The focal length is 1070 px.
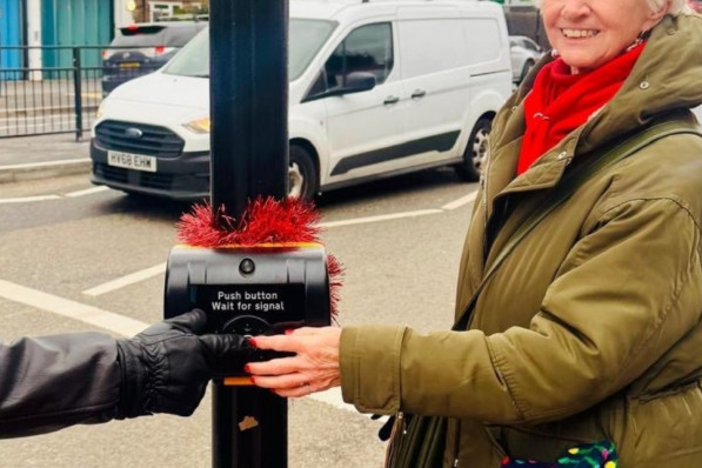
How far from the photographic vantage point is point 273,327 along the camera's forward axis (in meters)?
1.74

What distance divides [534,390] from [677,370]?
30 centimetres

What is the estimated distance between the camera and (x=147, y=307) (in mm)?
6629

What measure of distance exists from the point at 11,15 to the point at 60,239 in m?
26.0

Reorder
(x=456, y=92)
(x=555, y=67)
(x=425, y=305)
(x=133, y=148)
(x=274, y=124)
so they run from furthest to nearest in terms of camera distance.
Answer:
(x=456, y=92) → (x=133, y=148) → (x=425, y=305) → (x=555, y=67) → (x=274, y=124)

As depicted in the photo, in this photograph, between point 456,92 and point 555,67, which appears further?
point 456,92

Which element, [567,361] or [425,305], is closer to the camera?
[567,361]

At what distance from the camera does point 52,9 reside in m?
33.5

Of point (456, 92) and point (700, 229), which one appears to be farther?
point (456, 92)

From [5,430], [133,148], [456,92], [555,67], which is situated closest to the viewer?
[5,430]

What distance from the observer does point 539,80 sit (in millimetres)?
2236

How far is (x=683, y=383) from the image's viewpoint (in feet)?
6.31

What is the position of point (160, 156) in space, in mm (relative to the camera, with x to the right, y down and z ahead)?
(-1661, -673, 9223)

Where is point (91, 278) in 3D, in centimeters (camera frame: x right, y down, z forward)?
(-182, 31, 736)

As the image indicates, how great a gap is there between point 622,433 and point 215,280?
2.47ft

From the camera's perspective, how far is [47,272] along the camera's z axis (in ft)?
24.6

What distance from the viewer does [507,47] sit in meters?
12.3

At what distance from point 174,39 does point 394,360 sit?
17.9 meters

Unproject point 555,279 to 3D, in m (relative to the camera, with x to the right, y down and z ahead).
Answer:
(0.35, 0.08, 1.85)

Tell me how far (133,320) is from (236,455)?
4586 mm

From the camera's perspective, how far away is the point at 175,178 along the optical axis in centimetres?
921

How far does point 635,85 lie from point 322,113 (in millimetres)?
7930

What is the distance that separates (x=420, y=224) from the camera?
9.76 m
